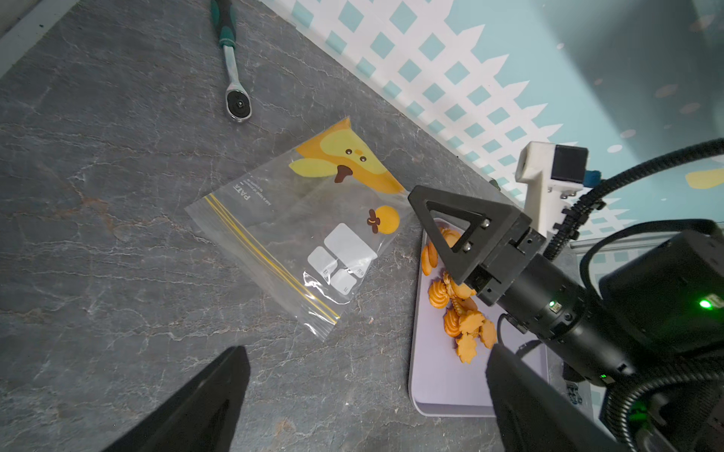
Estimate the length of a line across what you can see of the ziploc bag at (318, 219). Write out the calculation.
Real span ≈ 23.8 cm
Opposite edges: (250, 277), (383, 165)
Span in pixels = sqrt((383 - 250)^2 + (277 - 165)^2) = 174 px
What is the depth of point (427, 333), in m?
0.376
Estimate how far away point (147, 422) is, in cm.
6.1
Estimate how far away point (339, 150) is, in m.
0.358
